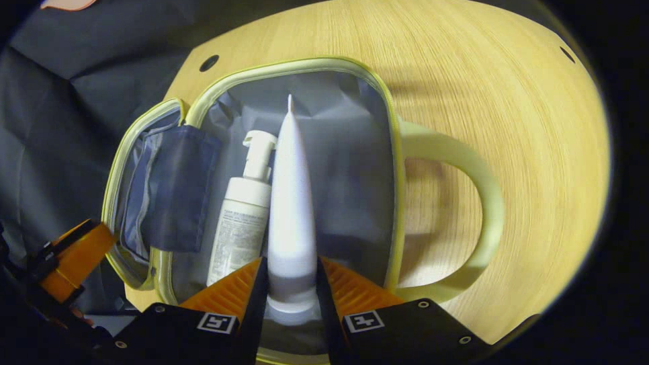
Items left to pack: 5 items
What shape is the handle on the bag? The handle is a curved loop, roughly like the letter D.
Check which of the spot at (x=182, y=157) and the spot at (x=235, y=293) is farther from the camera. The spot at (x=182, y=157)
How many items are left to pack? There are 5 items left to pack.
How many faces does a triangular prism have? A triangular prism has five faces.
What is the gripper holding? The gripper is holding a white tube that tapers to a thin end.
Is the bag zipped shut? No, it's open.
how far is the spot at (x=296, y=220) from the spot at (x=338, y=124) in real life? About 12.4 centimetres
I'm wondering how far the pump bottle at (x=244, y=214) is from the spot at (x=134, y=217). About 21.0 centimetres
